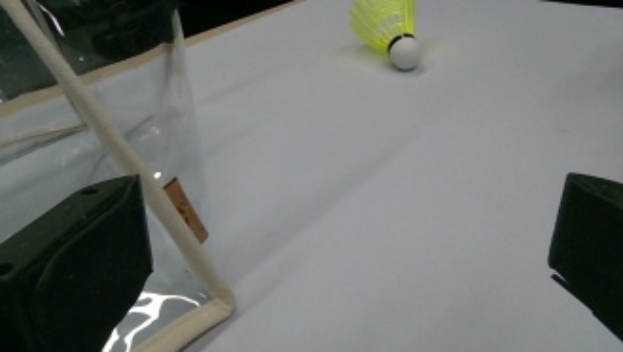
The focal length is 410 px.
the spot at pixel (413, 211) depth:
21.9 cm.
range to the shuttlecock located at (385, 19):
36.9 cm.
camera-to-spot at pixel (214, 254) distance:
20.7 cm.
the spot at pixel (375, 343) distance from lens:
16.0 cm.
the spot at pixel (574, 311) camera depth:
16.3 cm.
